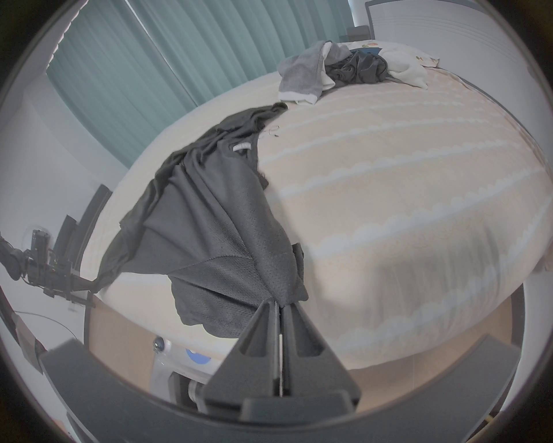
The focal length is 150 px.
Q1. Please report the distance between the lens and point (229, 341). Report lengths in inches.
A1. 4.2 in, roughly.

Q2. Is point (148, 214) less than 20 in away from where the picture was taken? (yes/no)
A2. yes

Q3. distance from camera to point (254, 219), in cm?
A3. The depth is 12.5 cm.

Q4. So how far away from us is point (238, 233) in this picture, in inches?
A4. The camera is 5.7 in from point (238, 233).

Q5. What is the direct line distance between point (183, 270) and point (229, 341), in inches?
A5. Best guess: 3.7 in.

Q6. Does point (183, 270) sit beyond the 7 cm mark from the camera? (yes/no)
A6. yes

